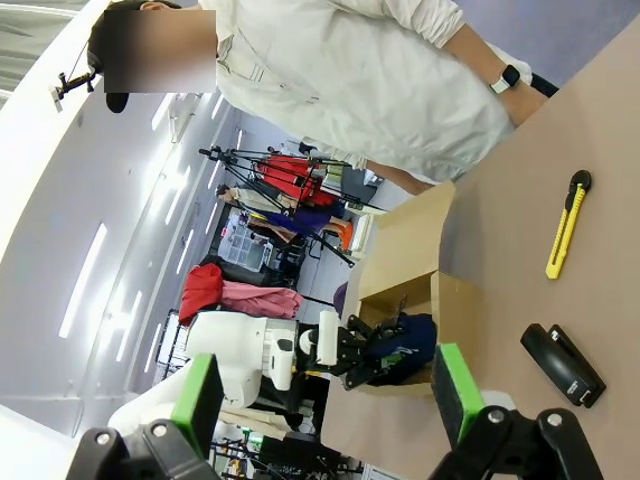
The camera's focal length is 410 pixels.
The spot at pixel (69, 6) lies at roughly 92.6 in from the camera.
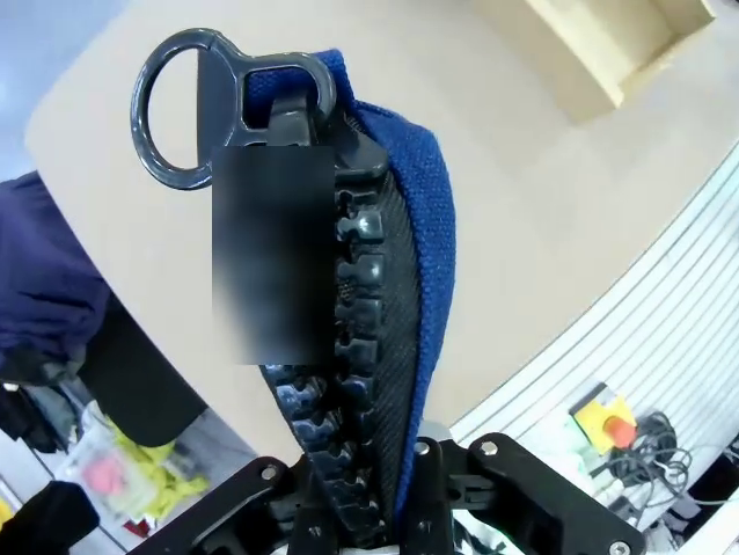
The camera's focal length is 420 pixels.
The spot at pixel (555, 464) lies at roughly 22.8 in from the camera.
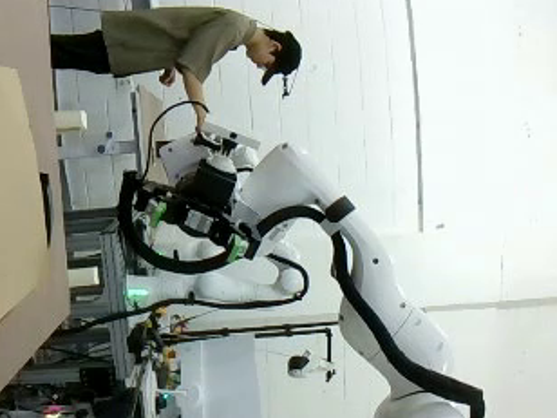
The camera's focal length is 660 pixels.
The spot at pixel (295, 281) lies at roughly 100.3 in from the camera.
